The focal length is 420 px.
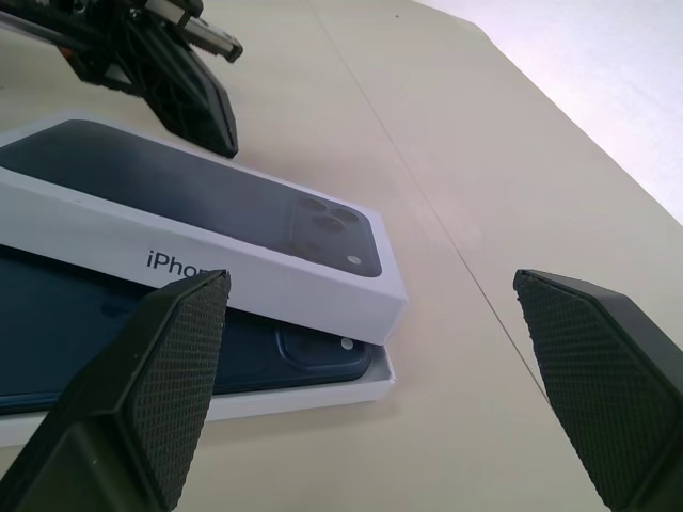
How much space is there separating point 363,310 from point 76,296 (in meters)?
0.105

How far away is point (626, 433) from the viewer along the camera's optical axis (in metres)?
0.063

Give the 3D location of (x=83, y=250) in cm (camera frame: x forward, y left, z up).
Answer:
(13.7, 8.3, 0.2)

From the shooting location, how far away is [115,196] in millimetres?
142

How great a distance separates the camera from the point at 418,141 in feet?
1.241

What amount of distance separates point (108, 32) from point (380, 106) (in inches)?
10.41

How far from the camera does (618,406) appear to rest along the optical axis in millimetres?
64

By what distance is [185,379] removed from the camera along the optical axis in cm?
7.3

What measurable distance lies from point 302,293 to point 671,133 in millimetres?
647

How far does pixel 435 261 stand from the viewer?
26.6cm

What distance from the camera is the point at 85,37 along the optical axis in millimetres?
180

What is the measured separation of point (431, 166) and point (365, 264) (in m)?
0.202

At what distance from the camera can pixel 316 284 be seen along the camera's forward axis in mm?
163

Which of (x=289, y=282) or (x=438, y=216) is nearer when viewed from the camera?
(x=289, y=282)

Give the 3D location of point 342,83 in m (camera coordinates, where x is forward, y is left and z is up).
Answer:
(0.406, -0.006, 0.167)

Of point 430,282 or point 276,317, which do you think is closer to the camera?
point 276,317

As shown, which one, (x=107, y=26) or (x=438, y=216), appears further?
(x=438, y=216)
